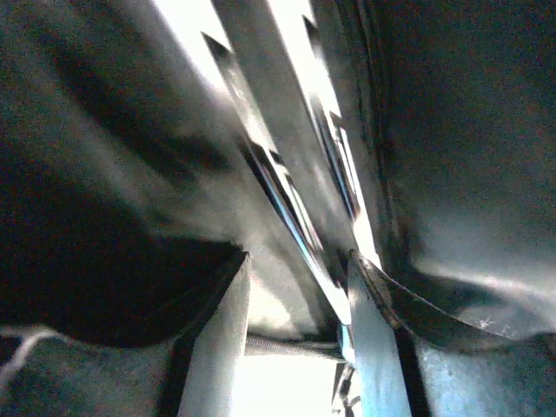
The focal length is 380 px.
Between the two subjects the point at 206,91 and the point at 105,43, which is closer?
the point at 105,43

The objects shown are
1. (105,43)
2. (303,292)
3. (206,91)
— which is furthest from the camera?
(303,292)

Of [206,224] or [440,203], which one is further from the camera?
[440,203]

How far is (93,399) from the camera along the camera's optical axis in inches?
1.73

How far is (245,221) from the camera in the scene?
0.451 ft

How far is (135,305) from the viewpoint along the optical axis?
0.121 m

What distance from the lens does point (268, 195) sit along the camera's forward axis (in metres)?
0.138

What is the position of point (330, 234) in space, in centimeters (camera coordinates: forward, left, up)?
(16.1, -2.3, -1.1)

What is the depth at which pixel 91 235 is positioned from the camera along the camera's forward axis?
104mm

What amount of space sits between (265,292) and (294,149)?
0.061 m

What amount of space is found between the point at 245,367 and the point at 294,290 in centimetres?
4.0

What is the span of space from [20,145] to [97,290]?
0.148ft

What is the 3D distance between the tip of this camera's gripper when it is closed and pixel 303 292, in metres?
0.025

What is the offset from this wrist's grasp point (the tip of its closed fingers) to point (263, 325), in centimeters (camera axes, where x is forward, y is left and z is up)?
(1.5, 1.4, -3.2)

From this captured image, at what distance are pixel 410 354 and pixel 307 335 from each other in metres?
0.124

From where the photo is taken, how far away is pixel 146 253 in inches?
4.60

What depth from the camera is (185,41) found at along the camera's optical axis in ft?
0.330

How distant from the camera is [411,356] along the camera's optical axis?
0.196ft

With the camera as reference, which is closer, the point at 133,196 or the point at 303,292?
the point at 133,196

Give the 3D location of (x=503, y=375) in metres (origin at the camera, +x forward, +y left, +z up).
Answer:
(0.038, -0.024, -0.018)

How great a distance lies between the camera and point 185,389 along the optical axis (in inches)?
2.56

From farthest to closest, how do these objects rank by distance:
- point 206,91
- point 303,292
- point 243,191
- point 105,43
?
point 303,292 → point 243,191 → point 206,91 → point 105,43

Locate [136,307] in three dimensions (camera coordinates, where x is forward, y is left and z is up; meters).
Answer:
(0.122, 0.045, -0.032)

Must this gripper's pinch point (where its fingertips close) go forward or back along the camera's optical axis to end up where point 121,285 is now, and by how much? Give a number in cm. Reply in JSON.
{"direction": "back", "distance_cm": 3.4}

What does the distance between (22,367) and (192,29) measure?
0.089 meters

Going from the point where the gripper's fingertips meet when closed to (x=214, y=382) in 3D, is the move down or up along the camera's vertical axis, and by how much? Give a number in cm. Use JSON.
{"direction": "down", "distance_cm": 2.0}
